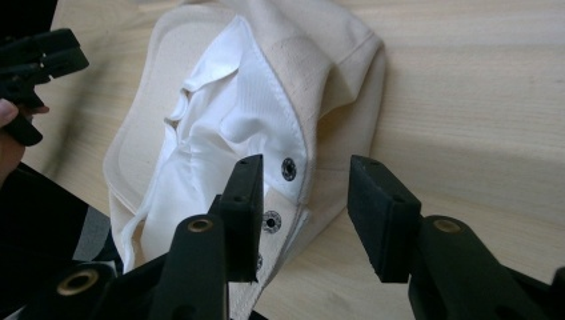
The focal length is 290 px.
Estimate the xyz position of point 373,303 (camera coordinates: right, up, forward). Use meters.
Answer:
(0.052, -0.082, 0.164)

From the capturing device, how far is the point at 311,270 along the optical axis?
0.187 meters

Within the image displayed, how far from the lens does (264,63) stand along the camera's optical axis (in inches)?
4.90

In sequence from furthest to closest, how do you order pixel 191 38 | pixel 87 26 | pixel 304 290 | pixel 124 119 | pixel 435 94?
pixel 87 26, pixel 124 119, pixel 191 38, pixel 304 290, pixel 435 94

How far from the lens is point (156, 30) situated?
316mm

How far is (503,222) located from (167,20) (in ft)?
1.114

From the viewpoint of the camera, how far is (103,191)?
33.5 cm

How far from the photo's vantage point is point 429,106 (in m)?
0.165

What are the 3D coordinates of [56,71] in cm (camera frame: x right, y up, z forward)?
(-25.1, 9.9, 32.0)

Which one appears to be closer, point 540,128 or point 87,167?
point 540,128

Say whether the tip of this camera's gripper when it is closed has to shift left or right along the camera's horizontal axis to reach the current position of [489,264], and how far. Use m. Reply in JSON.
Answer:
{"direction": "right", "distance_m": 0.032}

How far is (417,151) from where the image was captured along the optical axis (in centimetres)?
16.5

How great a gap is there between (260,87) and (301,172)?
0.132 ft

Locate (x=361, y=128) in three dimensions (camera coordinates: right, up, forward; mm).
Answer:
(46, 18, 168)

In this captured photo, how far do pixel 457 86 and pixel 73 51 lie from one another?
38.1 centimetres

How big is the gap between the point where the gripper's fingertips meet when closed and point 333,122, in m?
0.062

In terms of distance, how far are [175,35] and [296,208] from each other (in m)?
0.274

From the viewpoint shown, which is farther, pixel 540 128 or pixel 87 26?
pixel 87 26

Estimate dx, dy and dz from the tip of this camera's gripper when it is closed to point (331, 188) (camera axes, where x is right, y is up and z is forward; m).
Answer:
(0.020, -0.010, 0.056)

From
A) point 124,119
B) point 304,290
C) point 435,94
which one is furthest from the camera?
point 124,119

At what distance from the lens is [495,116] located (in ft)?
0.485

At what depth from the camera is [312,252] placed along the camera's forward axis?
188 mm

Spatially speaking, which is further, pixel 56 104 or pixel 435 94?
pixel 56 104

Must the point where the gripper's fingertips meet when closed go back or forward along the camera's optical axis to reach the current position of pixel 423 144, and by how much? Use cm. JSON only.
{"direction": "forward", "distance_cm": 5.2}

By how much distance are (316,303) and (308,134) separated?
0.420 ft

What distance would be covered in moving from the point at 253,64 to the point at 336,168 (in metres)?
0.075

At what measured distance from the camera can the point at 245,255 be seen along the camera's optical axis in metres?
0.075
